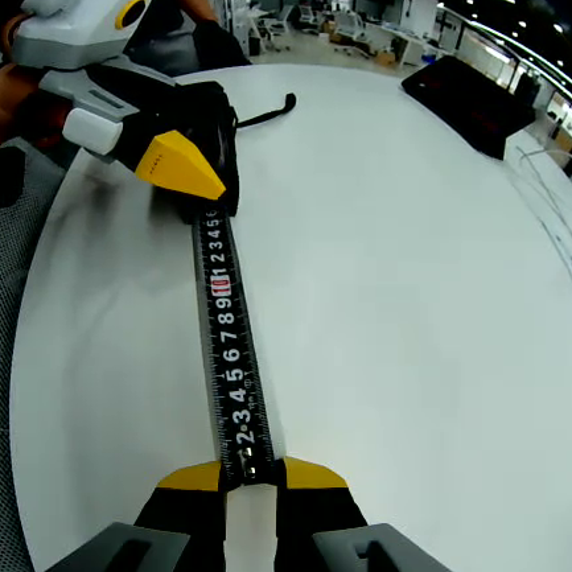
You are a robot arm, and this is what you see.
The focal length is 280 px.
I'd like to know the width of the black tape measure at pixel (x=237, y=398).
approximately 0.02 meters

